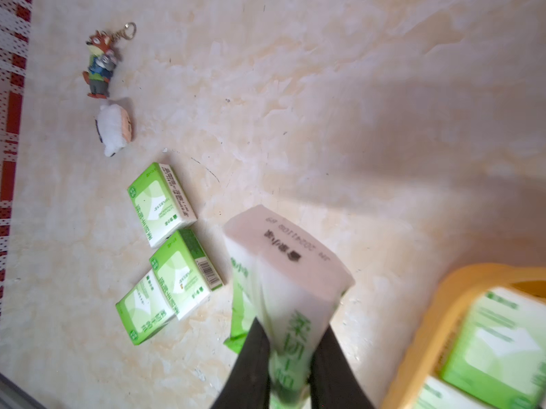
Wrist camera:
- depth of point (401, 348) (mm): 189
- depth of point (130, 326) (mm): 269
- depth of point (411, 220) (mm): 188
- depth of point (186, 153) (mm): 281
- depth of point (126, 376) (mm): 312
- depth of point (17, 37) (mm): 420
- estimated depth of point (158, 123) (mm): 297
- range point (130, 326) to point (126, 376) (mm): 97
